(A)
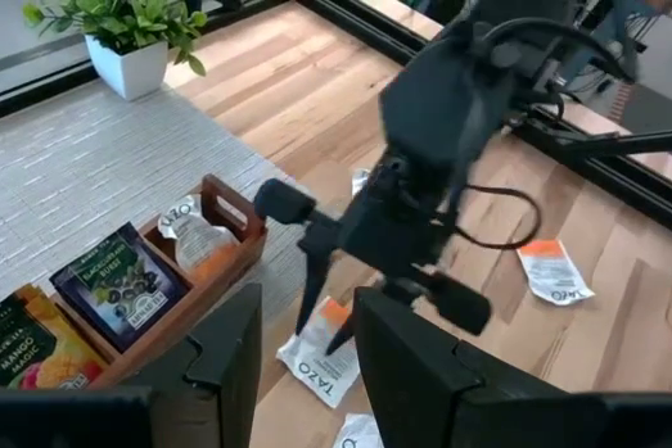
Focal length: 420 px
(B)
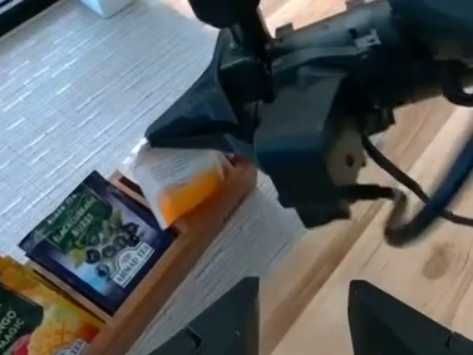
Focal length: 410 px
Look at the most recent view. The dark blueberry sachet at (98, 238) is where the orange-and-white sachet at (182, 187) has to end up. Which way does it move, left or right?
left
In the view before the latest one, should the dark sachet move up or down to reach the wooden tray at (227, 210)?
up
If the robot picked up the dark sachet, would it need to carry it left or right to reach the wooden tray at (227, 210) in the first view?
right
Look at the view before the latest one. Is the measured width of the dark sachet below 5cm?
No
